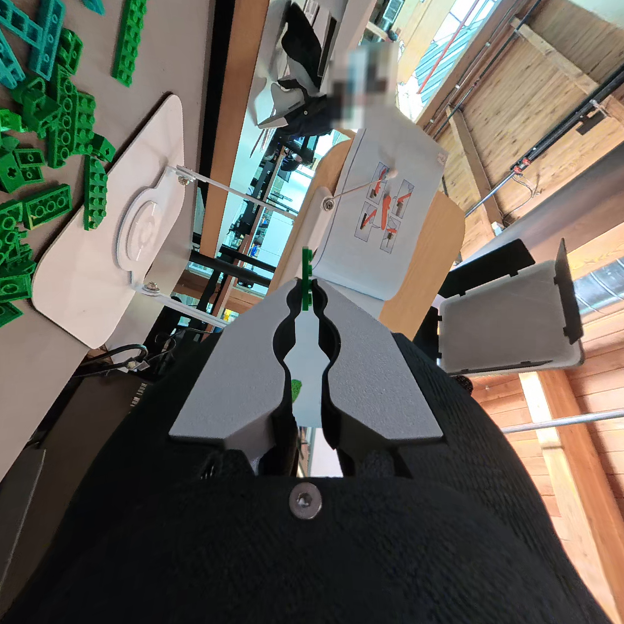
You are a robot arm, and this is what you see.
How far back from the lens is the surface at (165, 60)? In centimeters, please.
Somewhere near 22.0cm.
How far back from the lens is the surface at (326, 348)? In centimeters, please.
Somewhere near 10.7cm.
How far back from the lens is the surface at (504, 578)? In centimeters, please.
Somewhere near 4.3cm.
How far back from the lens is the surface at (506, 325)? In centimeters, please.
Somewhere near 57.6cm.
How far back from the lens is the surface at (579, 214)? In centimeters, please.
Somewhere near 176.5cm.
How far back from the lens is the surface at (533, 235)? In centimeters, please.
Somewhere near 196.6cm.
